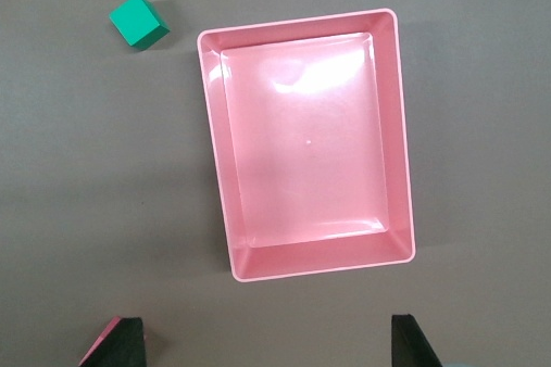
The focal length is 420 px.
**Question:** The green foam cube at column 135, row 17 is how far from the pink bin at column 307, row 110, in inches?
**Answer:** About 10.2 inches

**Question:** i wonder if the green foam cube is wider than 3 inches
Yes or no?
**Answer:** No

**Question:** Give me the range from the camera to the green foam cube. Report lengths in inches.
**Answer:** About 21.3 inches

